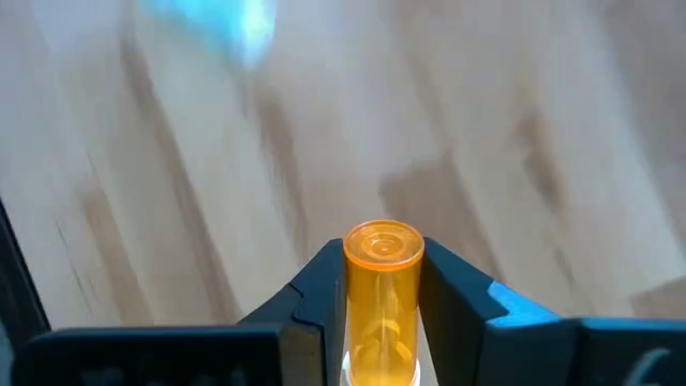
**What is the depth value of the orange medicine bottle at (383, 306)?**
That's 8.7 centimeters.

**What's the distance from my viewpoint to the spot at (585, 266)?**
Roughly 17.7 centimeters from the viewpoint.

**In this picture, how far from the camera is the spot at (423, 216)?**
Around 17.6 centimeters.

